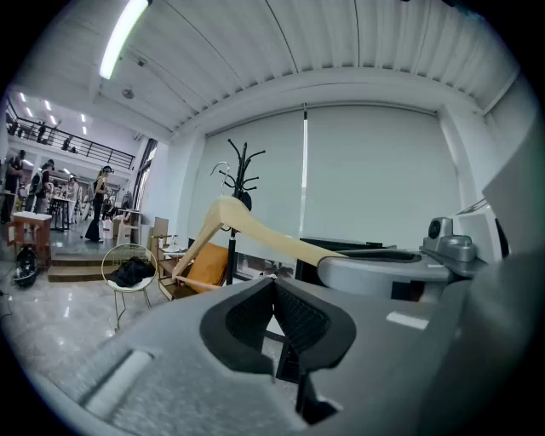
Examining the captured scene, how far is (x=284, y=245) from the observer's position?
0.486ft

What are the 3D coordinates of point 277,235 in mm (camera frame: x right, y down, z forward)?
(5, 23, 156)

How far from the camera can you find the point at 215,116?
164.7cm

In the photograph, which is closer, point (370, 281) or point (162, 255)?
point (370, 281)

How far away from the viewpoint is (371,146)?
0.998 m

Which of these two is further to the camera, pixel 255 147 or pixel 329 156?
pixel 255 147

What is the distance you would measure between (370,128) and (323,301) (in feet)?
5.550

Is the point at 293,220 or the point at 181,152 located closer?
the point at 293,220

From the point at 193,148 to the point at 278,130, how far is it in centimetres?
149.2

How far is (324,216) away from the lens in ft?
3.695

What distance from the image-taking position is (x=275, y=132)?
56.58 inches

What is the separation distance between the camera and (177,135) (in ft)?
6.828

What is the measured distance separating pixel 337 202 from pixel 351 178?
26.6 cm

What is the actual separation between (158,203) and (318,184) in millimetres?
2954

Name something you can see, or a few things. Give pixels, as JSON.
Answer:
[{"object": "hanger", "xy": [255, 229]}]

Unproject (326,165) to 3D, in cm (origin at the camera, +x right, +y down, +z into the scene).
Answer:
(52.5, -50.0, 116.0)

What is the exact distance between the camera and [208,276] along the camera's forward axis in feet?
3.617

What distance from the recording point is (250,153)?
1543 millimetres
